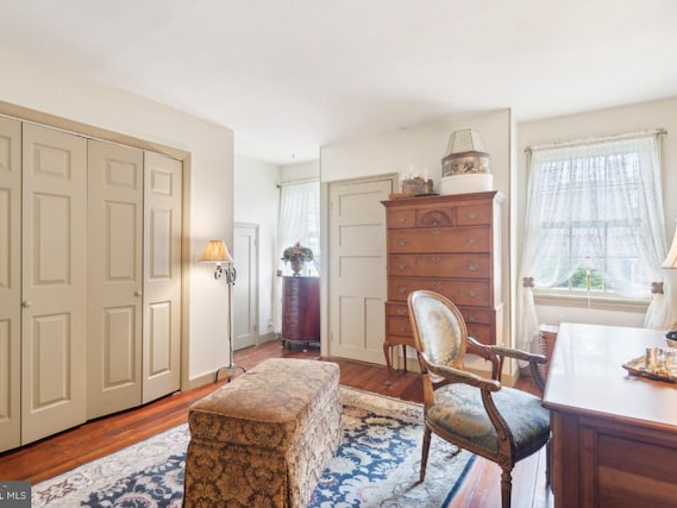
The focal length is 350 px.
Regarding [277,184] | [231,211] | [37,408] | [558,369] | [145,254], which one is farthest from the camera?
[277,184]

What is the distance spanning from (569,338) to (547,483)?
792 mm

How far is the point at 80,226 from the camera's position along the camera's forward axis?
252cm

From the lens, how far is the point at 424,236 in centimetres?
328

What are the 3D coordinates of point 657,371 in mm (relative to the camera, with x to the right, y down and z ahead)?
(1133, 419, 1269)

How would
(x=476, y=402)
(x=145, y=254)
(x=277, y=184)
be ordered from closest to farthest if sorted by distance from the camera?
1. (x=476, y=402)
2. (x=145, y=254)
3. (x=277, y=184)

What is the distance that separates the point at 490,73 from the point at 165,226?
2951 millimetres

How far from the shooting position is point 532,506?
1790 mm

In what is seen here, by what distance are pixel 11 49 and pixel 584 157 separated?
183 inches

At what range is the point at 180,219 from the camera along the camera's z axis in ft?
10.5

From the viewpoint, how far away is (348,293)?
417 centimetres

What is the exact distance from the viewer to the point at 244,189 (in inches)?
188

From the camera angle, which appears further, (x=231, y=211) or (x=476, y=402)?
(x=231, y=211)

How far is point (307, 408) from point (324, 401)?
28cm

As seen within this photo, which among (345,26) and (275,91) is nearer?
(345,26)

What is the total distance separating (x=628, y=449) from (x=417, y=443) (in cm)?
155

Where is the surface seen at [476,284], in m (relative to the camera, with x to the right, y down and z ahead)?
(1.18, 0.27, 3.03)

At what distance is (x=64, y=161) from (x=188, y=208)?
1.01 meters

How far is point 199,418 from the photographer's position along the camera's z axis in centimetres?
167

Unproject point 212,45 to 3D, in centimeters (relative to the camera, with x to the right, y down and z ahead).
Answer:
(-83, -136, 225)

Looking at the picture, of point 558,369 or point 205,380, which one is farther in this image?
point 205,380

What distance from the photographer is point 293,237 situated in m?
5.16

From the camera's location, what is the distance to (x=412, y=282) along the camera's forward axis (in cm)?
333
